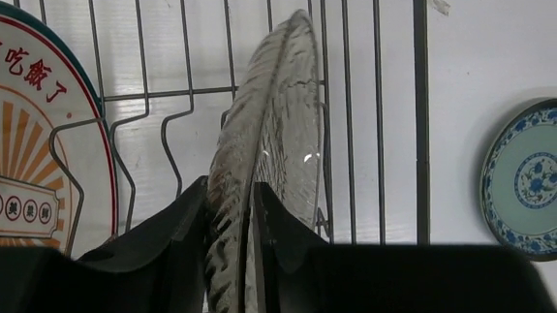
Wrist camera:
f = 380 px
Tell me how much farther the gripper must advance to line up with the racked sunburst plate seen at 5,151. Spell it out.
three centimetres
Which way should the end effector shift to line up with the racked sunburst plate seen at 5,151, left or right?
left
